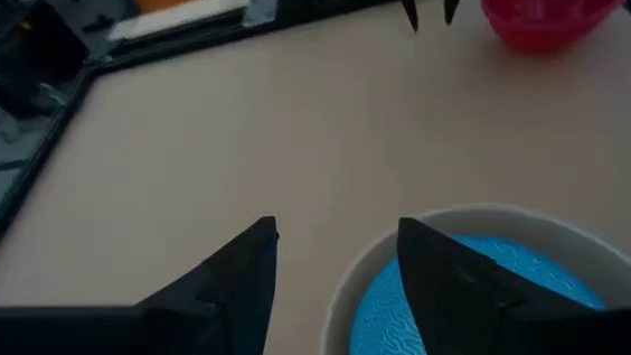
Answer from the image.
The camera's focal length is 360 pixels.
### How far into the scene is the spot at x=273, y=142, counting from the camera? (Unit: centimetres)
It's about 39.3 centimetres away.

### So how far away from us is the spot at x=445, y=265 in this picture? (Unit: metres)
It's roughly 0.077 metres from the lens.

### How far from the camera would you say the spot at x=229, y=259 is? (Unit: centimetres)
About 7.6 centimetres.

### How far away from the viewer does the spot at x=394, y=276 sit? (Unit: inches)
Its depth is about 8.0 inches.

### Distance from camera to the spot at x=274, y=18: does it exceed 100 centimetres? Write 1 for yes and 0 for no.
0

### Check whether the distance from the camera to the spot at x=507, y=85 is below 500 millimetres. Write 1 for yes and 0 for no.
1

